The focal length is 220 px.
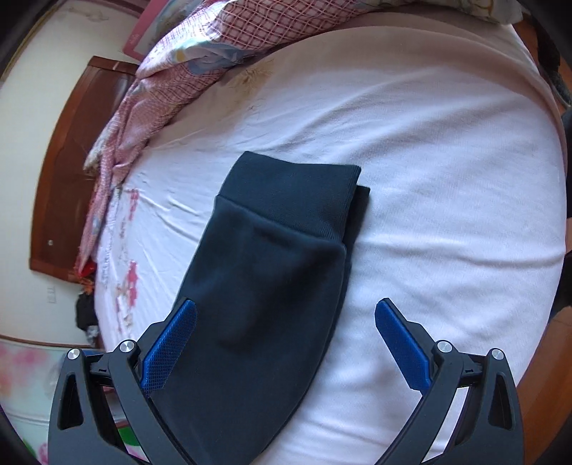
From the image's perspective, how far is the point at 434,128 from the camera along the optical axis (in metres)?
0.10

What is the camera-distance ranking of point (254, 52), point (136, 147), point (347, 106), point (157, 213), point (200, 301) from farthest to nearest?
point (136, 147) > point (157, 213) > point (254, 52) > point (200, 301) > point (347, 106)

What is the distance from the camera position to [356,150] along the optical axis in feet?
0.44

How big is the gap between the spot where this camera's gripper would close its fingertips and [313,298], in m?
0.02

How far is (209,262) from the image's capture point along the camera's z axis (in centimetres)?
18.1

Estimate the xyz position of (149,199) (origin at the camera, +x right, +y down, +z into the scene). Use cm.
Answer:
(-27.4, -8.1, 37.7)

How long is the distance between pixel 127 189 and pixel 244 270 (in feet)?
2.17

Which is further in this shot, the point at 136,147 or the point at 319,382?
the point at 136,147

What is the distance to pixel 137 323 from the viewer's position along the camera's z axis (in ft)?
1.16

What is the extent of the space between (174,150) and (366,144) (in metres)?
0.33

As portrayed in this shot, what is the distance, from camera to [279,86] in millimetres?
188

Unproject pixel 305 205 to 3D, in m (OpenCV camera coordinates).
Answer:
(0.012, -0.022, 0.140)

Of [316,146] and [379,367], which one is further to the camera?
[316,146]

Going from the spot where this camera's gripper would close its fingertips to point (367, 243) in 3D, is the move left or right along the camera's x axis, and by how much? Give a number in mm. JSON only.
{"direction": "right", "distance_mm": 47}

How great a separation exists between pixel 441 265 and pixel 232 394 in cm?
18.5

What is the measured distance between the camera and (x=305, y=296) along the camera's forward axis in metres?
0.14

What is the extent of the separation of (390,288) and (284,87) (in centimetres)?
20.2

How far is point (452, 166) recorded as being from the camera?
98mm

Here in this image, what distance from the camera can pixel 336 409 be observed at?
117mm

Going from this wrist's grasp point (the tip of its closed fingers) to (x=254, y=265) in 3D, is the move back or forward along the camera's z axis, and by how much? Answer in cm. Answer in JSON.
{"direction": "forward", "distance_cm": 2.3}

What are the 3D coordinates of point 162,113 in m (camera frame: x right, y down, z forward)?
(-0.264, -0.269, 0.363)

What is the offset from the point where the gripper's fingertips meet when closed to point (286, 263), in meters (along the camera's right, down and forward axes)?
(-0.001, -0.021, 0.009)

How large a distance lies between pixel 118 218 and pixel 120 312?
33.8 cm

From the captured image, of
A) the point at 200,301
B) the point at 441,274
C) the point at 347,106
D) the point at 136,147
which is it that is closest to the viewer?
the point at 441,274

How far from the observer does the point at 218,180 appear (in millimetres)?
226

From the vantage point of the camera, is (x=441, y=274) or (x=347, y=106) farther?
(x=347, y=106)
